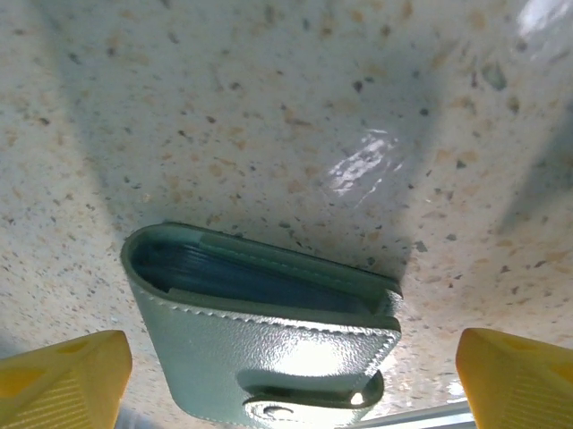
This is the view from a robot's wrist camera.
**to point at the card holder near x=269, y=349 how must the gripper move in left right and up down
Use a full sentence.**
To face the card holder near x=269, y=349 head-on, the hand should translate 6 millimeters to the left and 2 millimeters down.

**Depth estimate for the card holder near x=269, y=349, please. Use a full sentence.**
The card holder near x=269, y=349 lies at roughly 95 millimeters from the camera.

